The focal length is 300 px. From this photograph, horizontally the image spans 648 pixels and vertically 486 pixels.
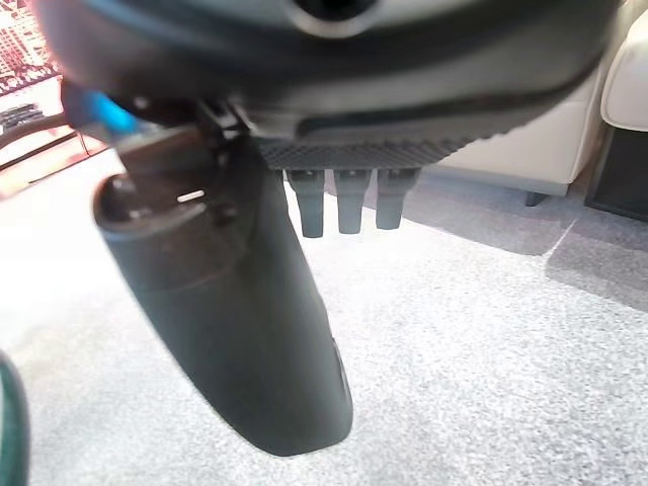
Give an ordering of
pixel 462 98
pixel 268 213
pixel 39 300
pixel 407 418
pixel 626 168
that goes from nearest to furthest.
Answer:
pixel 462 98, pixel 268 213, pixel 407 418, pixel 626 168, pixel 39 300

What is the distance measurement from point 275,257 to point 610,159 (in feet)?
2.317

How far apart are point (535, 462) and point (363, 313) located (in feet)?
1.004

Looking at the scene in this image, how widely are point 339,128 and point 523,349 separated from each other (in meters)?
0.498

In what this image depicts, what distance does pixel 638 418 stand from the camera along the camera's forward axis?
13.24 inches

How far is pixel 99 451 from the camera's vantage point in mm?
508

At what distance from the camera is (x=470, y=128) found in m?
0.059

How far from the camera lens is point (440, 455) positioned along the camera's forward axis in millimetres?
368

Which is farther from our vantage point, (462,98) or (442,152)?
(442,152)

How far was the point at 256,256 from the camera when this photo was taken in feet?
0.230

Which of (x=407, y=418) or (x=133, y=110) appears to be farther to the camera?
(x=407, y=418)

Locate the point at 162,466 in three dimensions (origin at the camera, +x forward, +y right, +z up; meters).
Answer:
(0.460, -0.245, -0.327)

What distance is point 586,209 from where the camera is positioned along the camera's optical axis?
62.0cm

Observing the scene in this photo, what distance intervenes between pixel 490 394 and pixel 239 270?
452mm

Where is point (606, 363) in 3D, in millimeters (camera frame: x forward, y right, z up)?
(391, 366, -146)

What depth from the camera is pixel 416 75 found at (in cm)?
4.9

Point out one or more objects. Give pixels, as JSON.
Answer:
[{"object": "pale sofa", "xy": [567, 142]}]

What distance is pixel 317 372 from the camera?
92 millimetres
